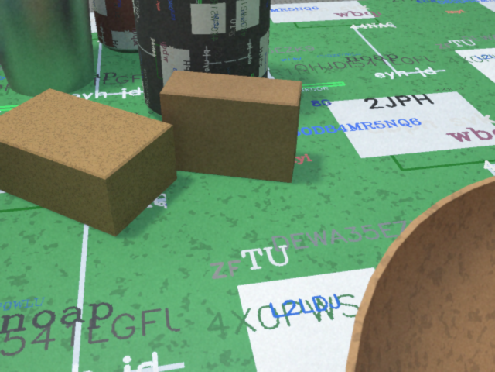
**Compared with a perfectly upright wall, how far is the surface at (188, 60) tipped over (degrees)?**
0 deg

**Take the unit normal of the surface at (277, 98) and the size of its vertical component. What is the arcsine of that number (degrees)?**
89 deg

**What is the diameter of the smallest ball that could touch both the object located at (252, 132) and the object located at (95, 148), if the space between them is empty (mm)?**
4 mm

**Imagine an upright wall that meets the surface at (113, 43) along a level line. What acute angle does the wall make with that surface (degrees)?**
1 deg

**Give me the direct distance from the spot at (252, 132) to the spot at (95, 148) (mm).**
70 mm

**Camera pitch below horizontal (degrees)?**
37 deg

